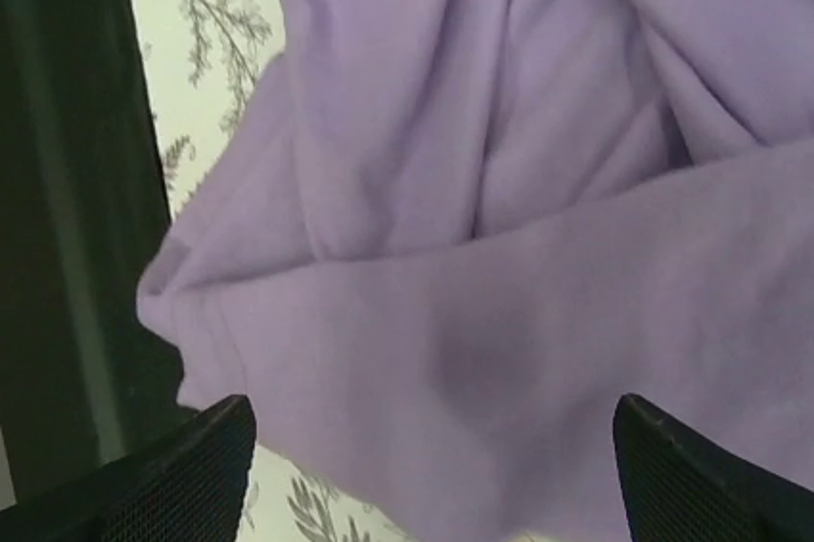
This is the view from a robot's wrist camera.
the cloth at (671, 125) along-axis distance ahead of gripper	7.8 cm
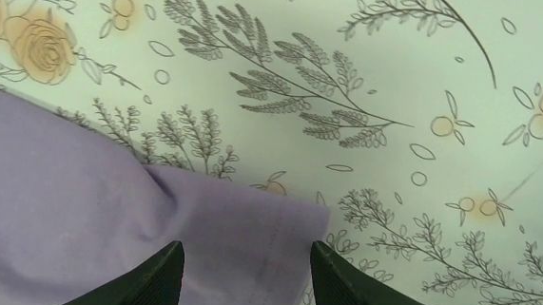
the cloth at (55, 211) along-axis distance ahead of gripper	2.8 cm
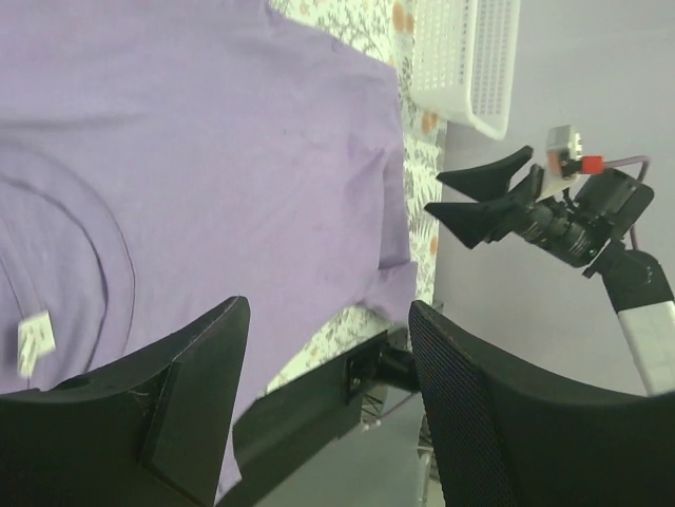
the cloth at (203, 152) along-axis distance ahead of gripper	19.7 cm
